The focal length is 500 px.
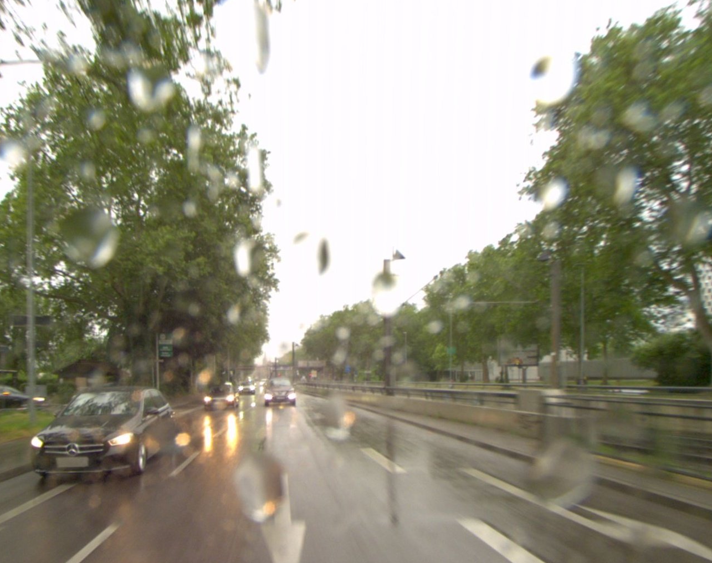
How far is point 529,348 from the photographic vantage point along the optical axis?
5309 centimetres

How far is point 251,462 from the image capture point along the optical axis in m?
9.67

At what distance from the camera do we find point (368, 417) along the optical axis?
19.9 metres

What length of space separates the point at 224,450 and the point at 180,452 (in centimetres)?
107

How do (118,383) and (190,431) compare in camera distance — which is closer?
(190,431)

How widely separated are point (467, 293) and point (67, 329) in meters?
39.3

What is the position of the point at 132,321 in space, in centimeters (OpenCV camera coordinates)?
(-1548, 261, 3298)

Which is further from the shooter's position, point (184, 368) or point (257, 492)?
point (184, 368)

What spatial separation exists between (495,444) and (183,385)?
3950 cm

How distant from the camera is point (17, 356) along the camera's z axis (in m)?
39.9

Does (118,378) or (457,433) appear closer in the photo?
(457,433)

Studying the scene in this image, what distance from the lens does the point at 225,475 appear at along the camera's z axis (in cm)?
849

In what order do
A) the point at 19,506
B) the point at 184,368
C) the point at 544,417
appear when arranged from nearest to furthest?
the point at 19,506, the point at 544,417, the point at 184,368

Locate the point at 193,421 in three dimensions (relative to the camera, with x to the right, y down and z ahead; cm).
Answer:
(-680, 569, 1951)

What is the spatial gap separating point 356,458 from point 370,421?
871 cm

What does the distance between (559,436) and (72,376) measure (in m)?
34.7

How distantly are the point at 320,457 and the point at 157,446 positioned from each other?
11.2 ft

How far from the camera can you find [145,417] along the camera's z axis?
8.65 metres

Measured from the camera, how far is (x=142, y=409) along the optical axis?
884 centimetres

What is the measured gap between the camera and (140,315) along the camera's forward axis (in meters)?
34.2

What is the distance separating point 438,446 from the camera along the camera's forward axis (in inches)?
464

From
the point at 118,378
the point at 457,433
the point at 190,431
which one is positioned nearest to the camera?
the point at 457,433

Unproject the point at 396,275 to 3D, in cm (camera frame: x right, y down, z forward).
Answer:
(162, -14, 2409)
